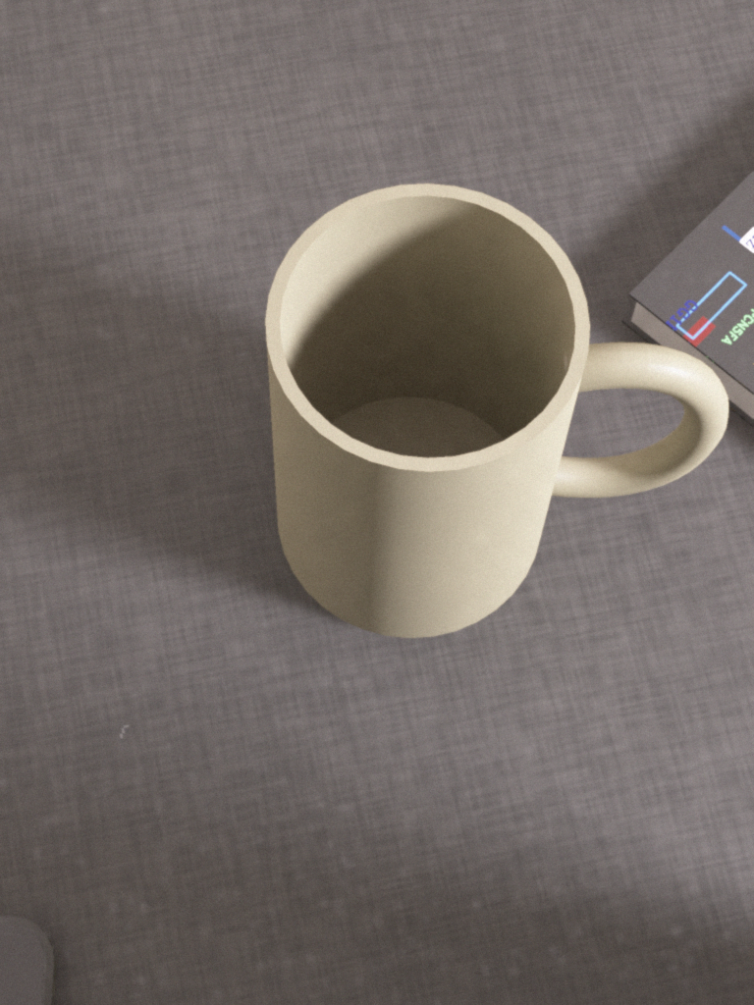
What depth would a depth sensor at the camera report for the mug at x=444, y=374?

50.8 cm

Find which of the surface at x=491, y=227 and the surface at x=741, y=434 lies farther from the camera.

the surface at x=741, y=434

How far would I have to move to get from the surface at x=268, y=453 to the surface at x=441, y=365 in a straight line?

5.1 cm

What is the distance between the camera and the surface at x=441, y=365?

50.4 cm

Given the surface at x=316, y=237 and the surface at x=268, y=453, return the one closer to the camera.

the surface at x=316, y=237

Range to the surface at x=508, y=521?

44.8 cm

Give the depth of the surface at x=688, y=958 relative to the camera.

47.2 cm

